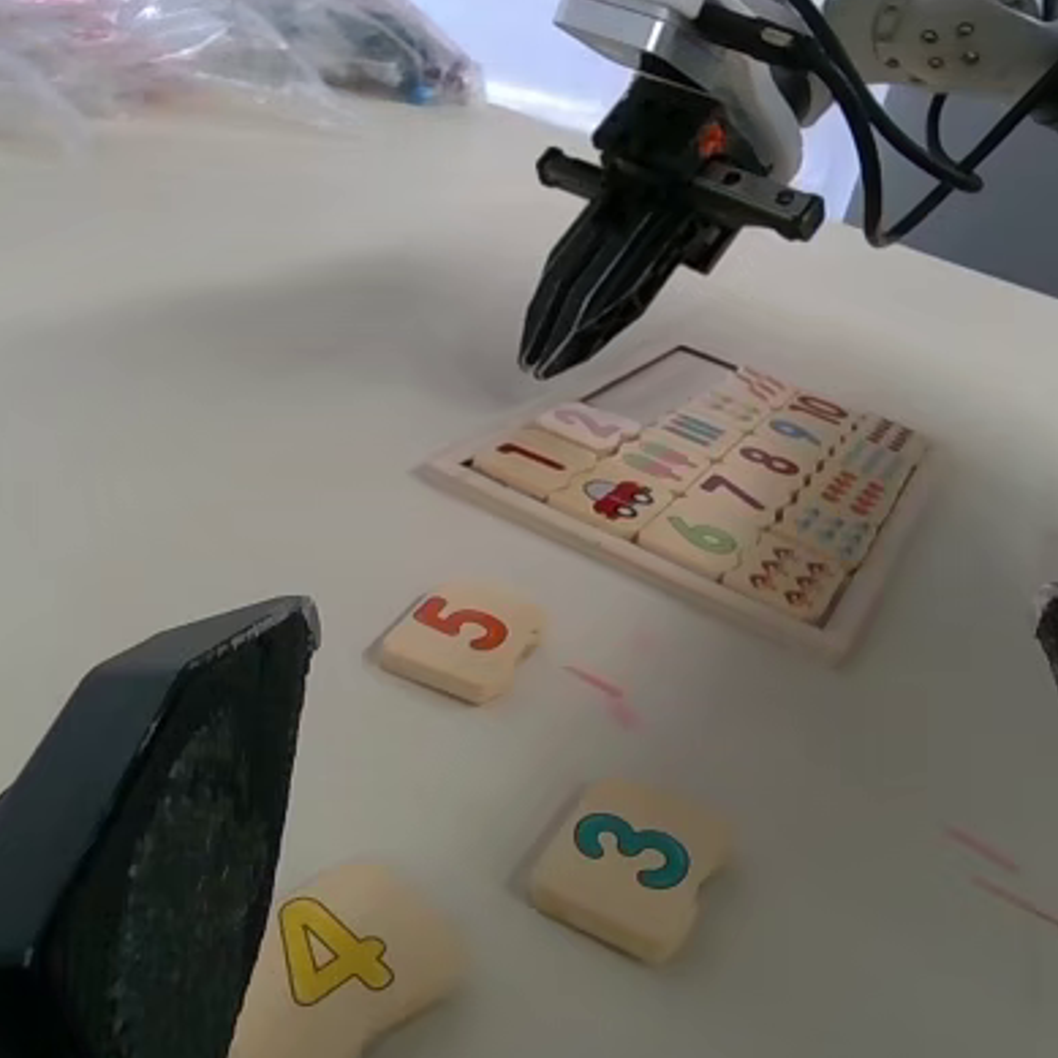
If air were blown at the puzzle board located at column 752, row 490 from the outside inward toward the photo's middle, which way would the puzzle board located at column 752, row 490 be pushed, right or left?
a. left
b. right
a.
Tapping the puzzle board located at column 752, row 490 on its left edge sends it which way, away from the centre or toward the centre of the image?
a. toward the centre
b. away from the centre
b.
